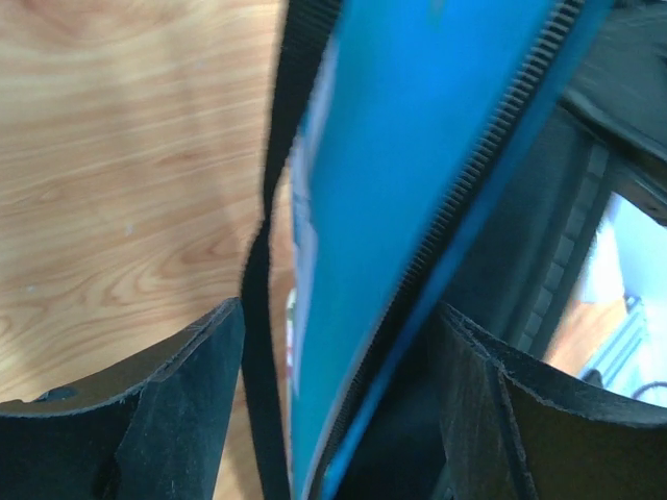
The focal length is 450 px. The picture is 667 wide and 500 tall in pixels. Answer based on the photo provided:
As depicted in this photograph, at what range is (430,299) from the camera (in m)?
0.13

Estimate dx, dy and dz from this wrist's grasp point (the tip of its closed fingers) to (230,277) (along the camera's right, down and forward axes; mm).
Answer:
(-76, 2, 184)

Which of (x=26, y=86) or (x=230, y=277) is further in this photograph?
(x=230, y=277)

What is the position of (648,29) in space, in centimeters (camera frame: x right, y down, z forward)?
(7.9, -5.6, 11.2)

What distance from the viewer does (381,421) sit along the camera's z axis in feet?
0.48

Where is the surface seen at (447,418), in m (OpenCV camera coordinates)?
(0.030, 0.045, 0.118)

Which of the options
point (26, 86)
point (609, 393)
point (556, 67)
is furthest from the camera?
point (26, 86)

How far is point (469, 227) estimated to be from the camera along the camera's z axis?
12.1 cm

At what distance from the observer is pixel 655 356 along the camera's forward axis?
815mm

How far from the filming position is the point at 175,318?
0.31 meters

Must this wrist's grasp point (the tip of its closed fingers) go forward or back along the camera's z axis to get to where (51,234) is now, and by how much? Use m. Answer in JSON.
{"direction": "forward", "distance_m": 0.117}

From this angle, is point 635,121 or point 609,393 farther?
point 635,121

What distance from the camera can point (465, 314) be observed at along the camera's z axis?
5.36 inches

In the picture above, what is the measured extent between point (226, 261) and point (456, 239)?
239 mm

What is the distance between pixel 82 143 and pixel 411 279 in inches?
9.58

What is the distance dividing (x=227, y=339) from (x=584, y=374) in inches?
27.32

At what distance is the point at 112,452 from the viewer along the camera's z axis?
0.201 feet

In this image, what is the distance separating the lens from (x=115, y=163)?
288 millimetres

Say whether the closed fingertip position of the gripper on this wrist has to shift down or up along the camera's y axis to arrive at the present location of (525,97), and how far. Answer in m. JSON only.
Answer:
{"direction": "up", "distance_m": 0.056}

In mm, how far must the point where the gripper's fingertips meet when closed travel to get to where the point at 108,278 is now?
197

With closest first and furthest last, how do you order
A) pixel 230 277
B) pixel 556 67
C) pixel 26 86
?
1. pixel 556 67
2. pixel 26 86
3. pixel 230 277

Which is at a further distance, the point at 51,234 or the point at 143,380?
the point at 51,234

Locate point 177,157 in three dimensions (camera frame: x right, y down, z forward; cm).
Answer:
(-10.7, -6.3, 31.1)

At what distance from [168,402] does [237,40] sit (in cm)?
31.9

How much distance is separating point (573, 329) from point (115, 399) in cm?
69.5

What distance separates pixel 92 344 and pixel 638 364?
0.86m

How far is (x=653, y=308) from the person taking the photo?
0.78 m
